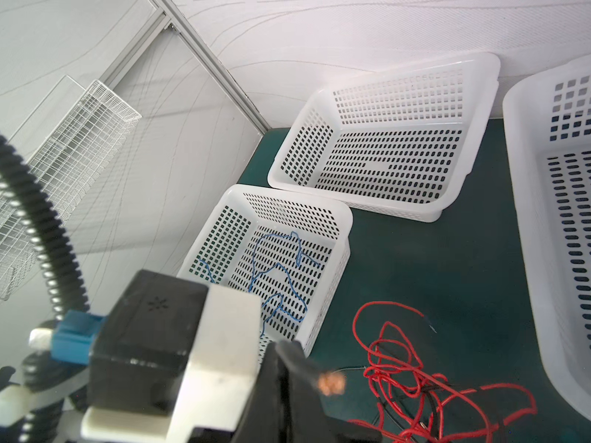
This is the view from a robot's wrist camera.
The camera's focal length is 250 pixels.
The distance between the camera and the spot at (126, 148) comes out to 58.3 cm.
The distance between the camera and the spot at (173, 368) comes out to 6.4 cm.
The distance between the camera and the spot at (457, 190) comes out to 30.5 cm.
